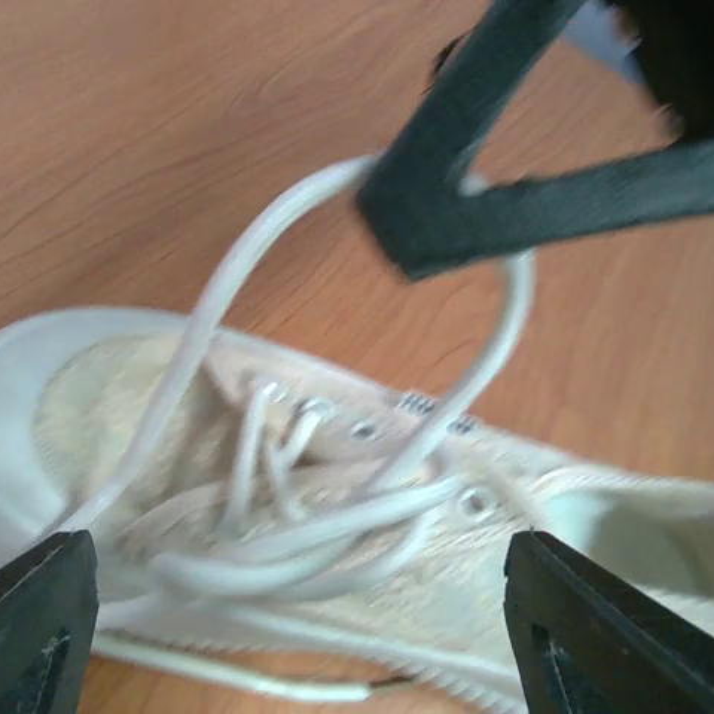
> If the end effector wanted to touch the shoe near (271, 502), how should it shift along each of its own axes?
0.8 centimeters left, 2.7 centimeters down and 5.1 centimeters forward
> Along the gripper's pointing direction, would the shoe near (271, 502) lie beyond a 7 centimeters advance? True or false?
False
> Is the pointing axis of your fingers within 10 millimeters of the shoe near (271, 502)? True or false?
False
